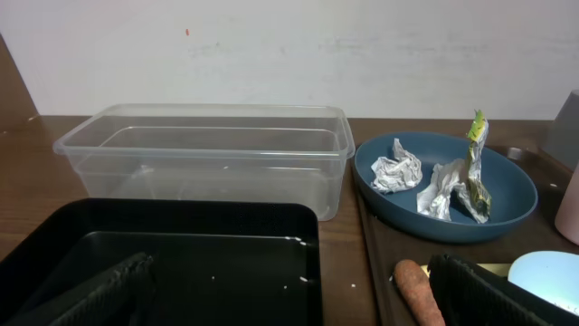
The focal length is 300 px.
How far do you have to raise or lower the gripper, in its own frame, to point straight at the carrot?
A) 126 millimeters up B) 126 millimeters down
B
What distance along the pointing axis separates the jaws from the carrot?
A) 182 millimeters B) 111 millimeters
B
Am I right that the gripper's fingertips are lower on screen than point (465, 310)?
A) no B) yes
A
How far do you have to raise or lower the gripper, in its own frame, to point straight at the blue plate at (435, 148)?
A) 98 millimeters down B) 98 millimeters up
A
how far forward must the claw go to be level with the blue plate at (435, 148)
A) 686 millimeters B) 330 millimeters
B
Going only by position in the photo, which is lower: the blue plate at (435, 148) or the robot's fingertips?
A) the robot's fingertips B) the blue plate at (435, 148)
A
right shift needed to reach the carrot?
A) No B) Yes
B
